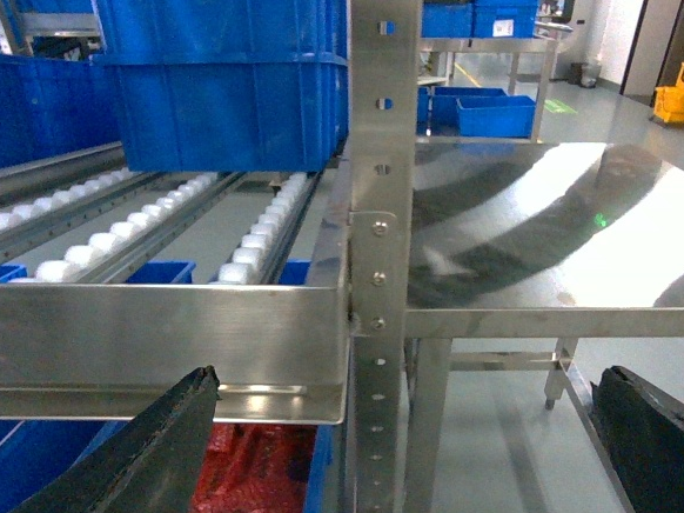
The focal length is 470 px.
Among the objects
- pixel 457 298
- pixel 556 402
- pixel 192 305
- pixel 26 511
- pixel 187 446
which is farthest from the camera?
pixel 556 402

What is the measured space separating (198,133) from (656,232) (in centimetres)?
67.6

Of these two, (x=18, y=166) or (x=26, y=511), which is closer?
(x=26, y=511)

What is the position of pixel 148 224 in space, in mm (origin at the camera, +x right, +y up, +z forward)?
(-206, 34, 513)

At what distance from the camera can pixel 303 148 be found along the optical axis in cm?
73.1

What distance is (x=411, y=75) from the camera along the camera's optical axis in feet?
1.071

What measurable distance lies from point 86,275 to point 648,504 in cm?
41.1

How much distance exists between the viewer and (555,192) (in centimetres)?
76.6

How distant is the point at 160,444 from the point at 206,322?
0.672 ft

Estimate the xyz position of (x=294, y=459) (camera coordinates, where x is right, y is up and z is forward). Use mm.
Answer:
(-85, -363, 833)

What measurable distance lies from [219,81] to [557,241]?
1.722 ft

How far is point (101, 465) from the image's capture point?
0.070m

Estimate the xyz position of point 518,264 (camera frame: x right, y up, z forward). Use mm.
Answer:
(211, -9, 556)

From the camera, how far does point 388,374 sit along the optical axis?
1.545ft

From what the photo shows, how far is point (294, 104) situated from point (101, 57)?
28.0 cm

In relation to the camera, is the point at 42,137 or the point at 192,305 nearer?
the point at 192,305

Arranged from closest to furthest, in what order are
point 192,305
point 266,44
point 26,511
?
point 26,511 → point 192,305 → point 266,44

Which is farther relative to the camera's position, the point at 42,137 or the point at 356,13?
the point at 42,137

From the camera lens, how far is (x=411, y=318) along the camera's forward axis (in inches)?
18.77

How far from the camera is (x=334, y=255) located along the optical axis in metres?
0.311

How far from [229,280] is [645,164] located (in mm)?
865

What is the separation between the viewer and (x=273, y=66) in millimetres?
684

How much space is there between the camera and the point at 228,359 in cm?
28.1
